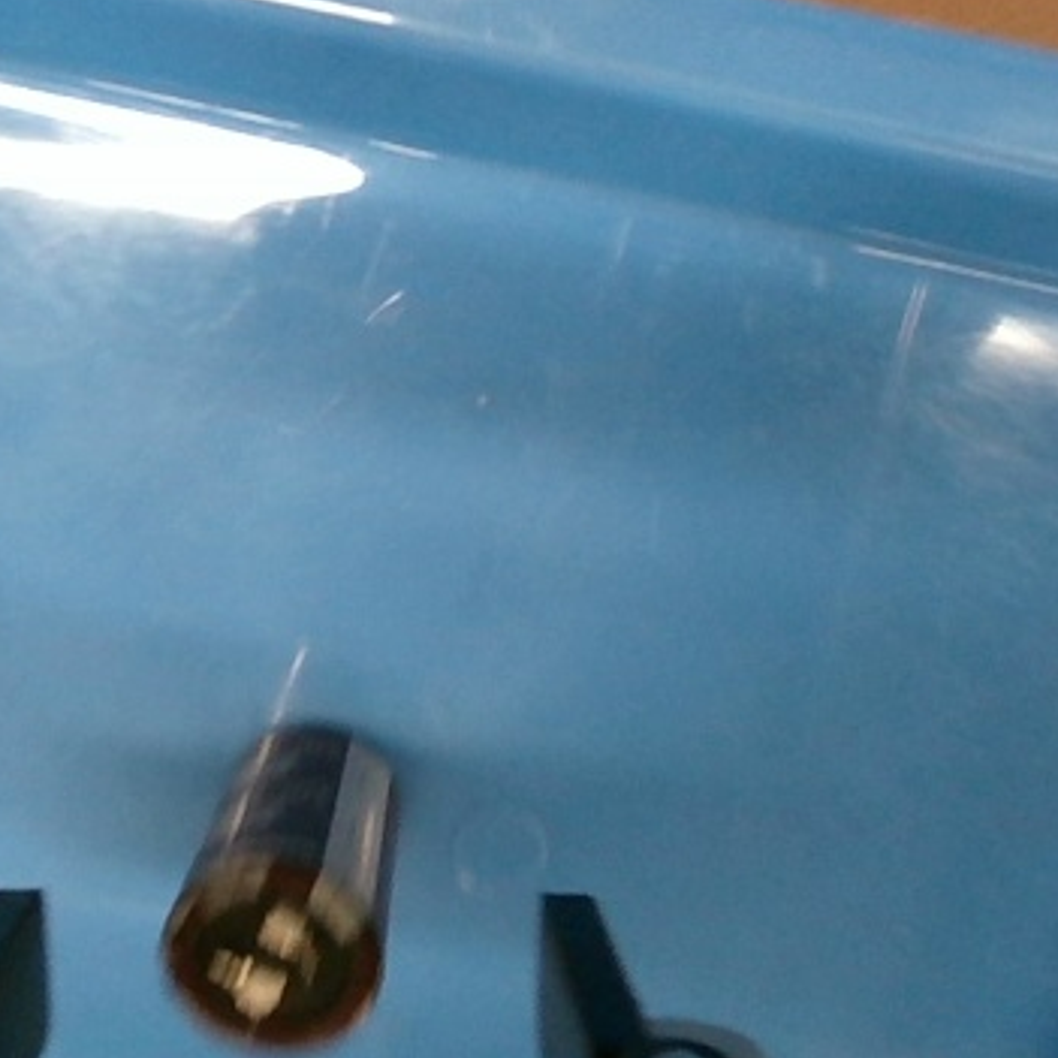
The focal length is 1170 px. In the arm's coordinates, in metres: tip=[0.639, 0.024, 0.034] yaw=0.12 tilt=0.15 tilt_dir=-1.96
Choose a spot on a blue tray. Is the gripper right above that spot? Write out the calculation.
Blue tray: at (746, 411)
Going straight down, the gripper lands at: (288, 985)
Offset right in the picture: about 0.068 m
Offset up in the picture: about 0.076 m
Picture right, in the arm's axes = (cos(yaw), sin(yaw)) = (cos(0.12), sin(0.12)) = (0.993, 0.120)
Picture up, in the arm's axes = (-sin(yaw), cos(yaw)) = (-0.120, 0.993)
Move = offset right * picture right + offset up * picture up = 0.068 * (0.993, 0.120) + 0.076 * (-0.120, 0.993) = (0.058, 0.084) m
New position = tip + move = (0.639, 0.024) + (0.058, 0.084) = (0.697, 0.108) m
Distance to move = sqrt(0.058^2 + 0.084^2) = 0.102 m
Lined up (within 0.02 m)? 0.102 >= 0.02, so no
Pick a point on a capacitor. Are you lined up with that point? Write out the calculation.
Capacitor: at (278, 887)
Going straight down, the gripper lands at: (288, 985)
Offset right in the picture: about 0.001 m
Offset up in the picture: about 0.021 m
Picture right, in the arm's axes = (cos(yaw), sin(yaw)) = (cos(0.12), sin(0.12)) = (0.993, 0.120)
Picture up, in the arm's axes = (-sin(yaw), cos(yaw)) = (-0.120, 0.993)
Move = offset right * picture right + offset up * picture up = 0.001 * (0.993, 0.120) + 0.021 * (-0.120, 0.993) = (-0.002, 0.021) m
New position = tip + move = (0.639, 0.024) + (-0.002, 0.021) = (0.637, 0.045) m
Distance to move = sqrt((-0.002)^2 + 0.021^2) = 0.021 m
Lined up (within 0.02 m)? 0.021 >= 0.02, so no
